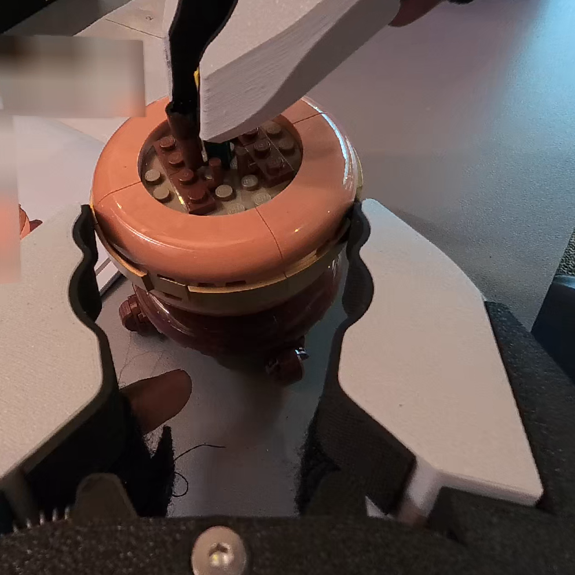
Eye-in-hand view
### In the actual world, point (309, 245) is how far from point (194, 254)?
about 2.9 cm

### In the actual world, point (465, 175) is how far from point (512, 304)?
about 6.8 cm

### In the actual world, point (18, 18) is how far from point (115, 316)?
about 28.0 cm

